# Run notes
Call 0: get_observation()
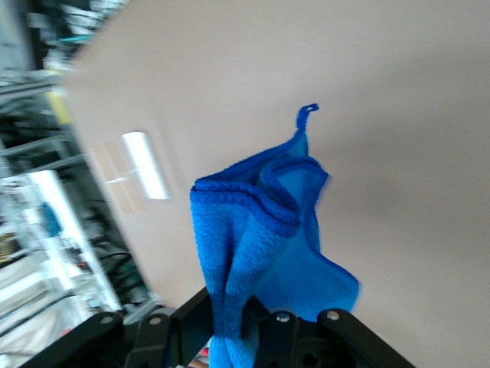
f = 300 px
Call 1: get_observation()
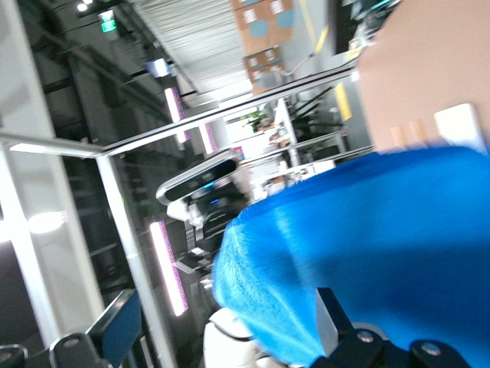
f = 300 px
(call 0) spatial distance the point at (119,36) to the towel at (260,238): 0.850 m
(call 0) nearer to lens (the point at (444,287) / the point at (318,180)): the point at (318,180)
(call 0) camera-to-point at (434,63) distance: 0.377 m
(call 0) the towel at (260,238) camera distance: 0.131 m
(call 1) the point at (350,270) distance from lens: 0.155 m
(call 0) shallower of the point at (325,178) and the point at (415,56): the point at (325,178)
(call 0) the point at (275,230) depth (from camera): 0.126 m
